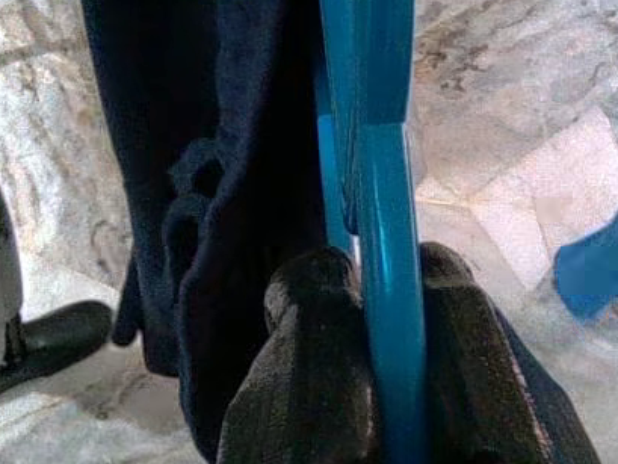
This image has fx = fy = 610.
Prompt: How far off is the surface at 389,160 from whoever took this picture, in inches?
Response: 3

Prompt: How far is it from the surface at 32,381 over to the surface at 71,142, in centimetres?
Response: 33

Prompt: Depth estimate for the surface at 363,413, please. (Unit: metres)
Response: 0.06

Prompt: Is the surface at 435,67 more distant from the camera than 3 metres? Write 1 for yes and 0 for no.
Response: 0

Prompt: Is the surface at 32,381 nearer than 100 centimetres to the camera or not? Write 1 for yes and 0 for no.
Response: 1

